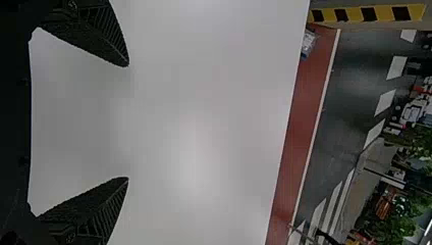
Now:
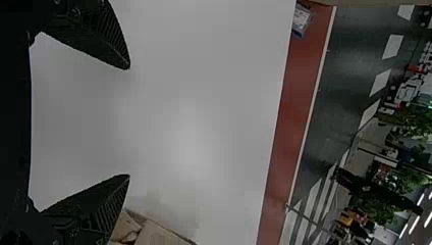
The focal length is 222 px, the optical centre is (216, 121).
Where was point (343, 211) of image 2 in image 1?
[349, 234]
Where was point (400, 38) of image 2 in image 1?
[404, 59]
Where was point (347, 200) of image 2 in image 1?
[353, 222]
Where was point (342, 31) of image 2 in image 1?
[346, 52]
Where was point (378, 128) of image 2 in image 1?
[384, 148]
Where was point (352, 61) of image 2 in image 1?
[356, 81]
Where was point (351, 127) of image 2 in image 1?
[355, 146]
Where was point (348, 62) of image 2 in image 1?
[353, 82]
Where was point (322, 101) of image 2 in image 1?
[327, 120]
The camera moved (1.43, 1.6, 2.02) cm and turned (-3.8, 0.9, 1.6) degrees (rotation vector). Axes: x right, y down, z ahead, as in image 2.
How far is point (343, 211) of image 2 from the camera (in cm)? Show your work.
Match in image 1: (349, 234)
Lens distortion: small
Corrected for the turn = (349, 234) rotated by (3.8, -0.9, -1.6) degrees = (343, 212)
Disparity in y = 212 − 211 = 1 px, too small to triangulate
Estimated depth ≈ 805.9 cm
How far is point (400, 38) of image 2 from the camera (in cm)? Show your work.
Match in image 1: (404, 59)
Lens distortion: small
Corrected for the turn = (404, 59) rotated by (3.8, -0.9, -1.6) degrees = (400, 38)
Disparity in x = 400 − 400 = 0 px, too small to triangulate
Estimated depth ≈ 624.9 cm
